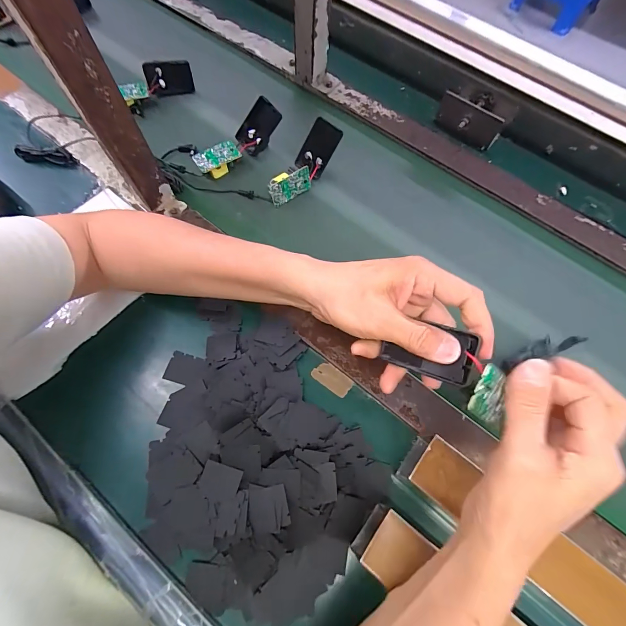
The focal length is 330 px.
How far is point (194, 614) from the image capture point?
0.958ft

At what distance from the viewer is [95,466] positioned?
33.9 cm

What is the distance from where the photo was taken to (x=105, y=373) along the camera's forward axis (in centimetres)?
38.1

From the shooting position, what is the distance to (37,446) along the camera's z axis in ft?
1.11

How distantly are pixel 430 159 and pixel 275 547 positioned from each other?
1.800ft

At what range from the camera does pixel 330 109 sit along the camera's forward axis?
1.854ft

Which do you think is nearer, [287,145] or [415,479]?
[415,479]

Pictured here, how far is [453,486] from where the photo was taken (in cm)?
30.5

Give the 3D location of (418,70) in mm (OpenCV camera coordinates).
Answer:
(192, -444, 610)

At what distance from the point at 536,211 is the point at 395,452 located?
0.41 meters

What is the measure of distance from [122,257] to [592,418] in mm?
412

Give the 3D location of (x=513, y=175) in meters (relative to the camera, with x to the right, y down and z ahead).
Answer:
(0.308, -0.212, 0.514)

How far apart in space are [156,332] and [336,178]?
34.1 centimetres

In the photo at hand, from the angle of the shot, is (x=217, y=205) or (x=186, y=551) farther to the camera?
(x=217, y=205)

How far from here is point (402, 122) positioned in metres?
0.55

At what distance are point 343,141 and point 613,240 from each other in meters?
0.42

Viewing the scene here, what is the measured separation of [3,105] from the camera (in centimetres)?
54.1

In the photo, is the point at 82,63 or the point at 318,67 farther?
the point at 318,67

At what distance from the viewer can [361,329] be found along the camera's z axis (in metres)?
0.26

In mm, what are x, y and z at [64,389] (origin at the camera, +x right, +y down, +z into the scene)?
(-275, 85, 369)

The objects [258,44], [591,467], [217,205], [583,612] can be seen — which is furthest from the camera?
[258,44]

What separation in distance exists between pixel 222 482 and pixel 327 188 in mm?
409

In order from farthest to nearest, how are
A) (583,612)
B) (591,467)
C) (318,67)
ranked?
(318,67) > (583,612) > (591,467)
